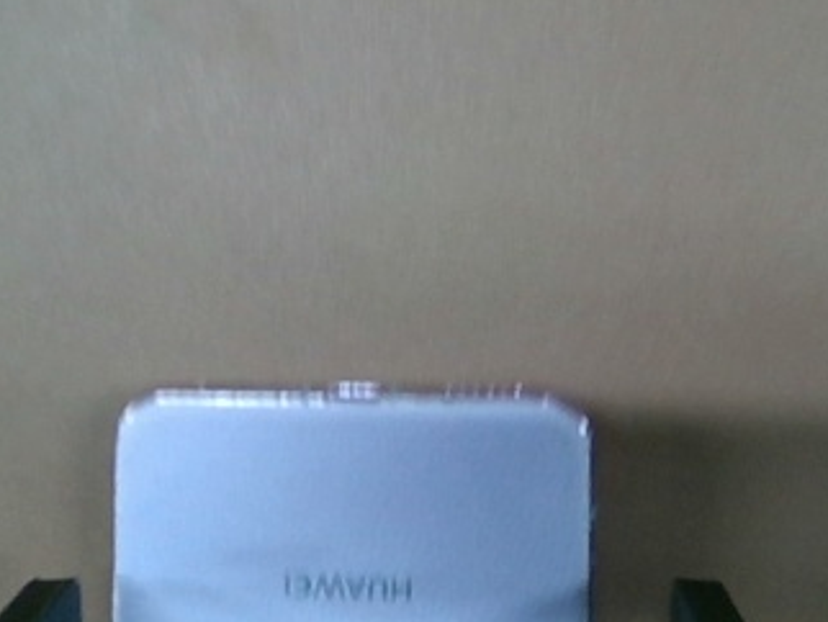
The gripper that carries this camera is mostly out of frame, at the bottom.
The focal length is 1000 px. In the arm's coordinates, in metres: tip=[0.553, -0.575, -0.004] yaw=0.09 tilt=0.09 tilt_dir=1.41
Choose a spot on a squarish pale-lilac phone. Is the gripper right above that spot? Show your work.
Squarish pale-lilac phone: pixel (353, 615)
Going straight down, the gripper lands at: (377, 603)
Gap right in the picture ~ -0.004 m
Gap up in the picture ~ 0.002 m
Picture right, in the arm's axes = (cos(yaw), sin(yaw)) = (cos(0.09), sin(0.09)) = (0.996, 0.090)
Picture up, in the arm's axes = (-sin(yaw), cos(yaw)) = (-0.090, 0.996)
Move = gap right * picture right + gap up * picture up = -0.004 * (0.996, 0.090) + 0.002 * (-0.090, 0.996) = (-0.004, 0.002) m
New position = tip + move = (0.553, -0.575) + (-0.004, 0.002) = (0.549, -0.573) m
Distance to move = sqrt((-0.004)**2 + 0.002**2) = 0.004 m
Lined up (within 0.02 m)? 0.004 < 0.02, so yes
